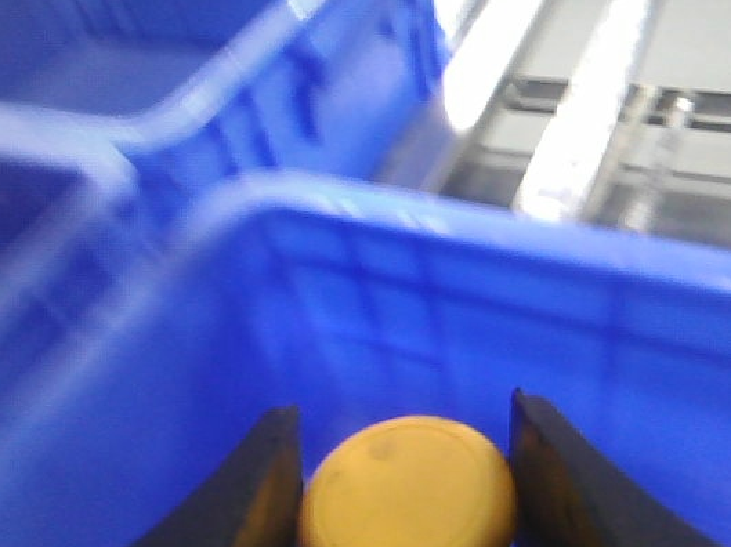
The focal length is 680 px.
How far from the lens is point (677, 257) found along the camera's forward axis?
193 millimetres

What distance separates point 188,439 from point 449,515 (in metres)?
0.18

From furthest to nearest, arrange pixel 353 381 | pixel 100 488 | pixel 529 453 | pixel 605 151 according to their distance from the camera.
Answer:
pixel 605 151 > pixel 353 381 > pixel 100 488 > pixel 529 453

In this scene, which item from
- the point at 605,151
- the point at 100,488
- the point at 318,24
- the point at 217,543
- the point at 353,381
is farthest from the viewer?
the point at 605,151

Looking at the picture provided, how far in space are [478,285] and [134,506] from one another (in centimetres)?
13.7

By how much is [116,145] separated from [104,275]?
2.18 inches

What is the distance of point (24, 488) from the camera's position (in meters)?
0.20

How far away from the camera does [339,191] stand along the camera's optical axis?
24.3 cm

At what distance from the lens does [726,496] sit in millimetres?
261

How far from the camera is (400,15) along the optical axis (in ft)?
1.51

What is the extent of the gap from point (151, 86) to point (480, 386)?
1.620 feet

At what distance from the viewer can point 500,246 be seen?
0.691 ft

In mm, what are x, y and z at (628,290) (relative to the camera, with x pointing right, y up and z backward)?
(77, -5, -198)

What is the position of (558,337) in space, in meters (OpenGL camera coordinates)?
(0.066, -0.022, -0.229)

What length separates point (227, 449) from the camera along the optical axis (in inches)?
10.78

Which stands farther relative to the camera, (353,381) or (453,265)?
(353,381)

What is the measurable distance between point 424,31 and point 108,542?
1.322 ft

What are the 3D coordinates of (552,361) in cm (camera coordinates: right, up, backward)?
(6.7, -3.1, -24.1)

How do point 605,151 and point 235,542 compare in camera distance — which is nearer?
point 235,542

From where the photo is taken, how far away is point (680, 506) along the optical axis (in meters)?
0.28

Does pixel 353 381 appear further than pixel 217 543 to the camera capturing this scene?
Yes

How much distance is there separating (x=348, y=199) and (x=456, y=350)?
7.4 cm

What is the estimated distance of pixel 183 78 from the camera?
64.8 cm
